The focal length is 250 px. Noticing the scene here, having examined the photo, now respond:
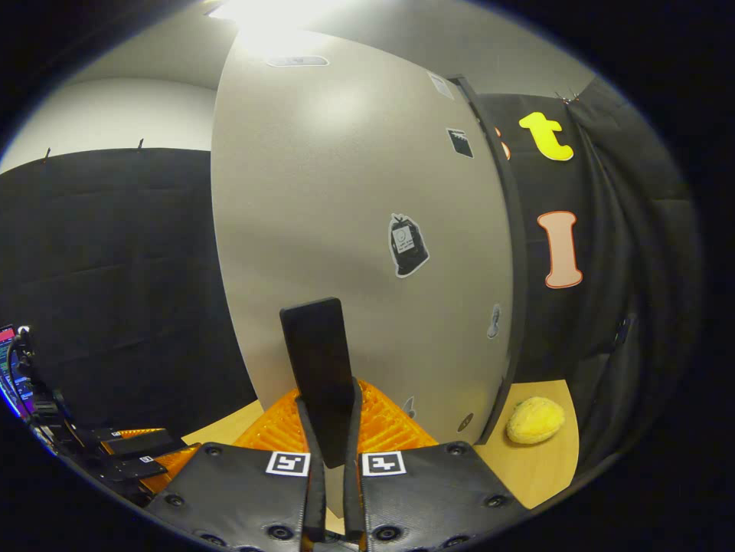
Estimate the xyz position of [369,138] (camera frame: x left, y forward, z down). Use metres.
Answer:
(-0.005, 0.160, -0.118)

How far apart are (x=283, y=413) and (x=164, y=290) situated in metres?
0.803

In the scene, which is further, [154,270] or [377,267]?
[154,270]

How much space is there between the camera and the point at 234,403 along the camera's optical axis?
2.461 feet

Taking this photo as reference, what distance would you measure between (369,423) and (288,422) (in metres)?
0.040

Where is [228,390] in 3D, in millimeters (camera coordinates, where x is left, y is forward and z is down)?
(522, 741, 506)

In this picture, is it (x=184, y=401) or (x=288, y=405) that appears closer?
(x=288, y=405)

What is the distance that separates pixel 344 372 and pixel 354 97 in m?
0.223

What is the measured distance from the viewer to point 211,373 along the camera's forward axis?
0.704m

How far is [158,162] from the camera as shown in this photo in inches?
21.65

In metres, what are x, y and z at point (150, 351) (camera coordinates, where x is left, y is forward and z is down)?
(0.713, 0.541, 0.288)

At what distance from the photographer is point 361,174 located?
6.15 inches

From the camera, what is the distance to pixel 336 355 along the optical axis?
128mm

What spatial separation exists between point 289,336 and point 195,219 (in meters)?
0.850

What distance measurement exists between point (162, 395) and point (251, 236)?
92.7 centimetres

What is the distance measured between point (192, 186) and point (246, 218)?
34.14 inches

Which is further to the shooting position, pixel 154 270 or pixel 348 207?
pixel 154 270

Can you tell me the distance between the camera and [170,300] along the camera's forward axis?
62.1 centimetres

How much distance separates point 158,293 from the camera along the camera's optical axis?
59.1 cm

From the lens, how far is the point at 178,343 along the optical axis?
0.626 m

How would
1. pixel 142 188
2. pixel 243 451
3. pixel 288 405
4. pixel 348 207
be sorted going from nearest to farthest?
pixel 243 451, pixel 288 405, pixel 348 207, pixel 142 188

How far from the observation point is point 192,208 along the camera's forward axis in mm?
682

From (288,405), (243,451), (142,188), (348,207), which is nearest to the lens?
(243,451)
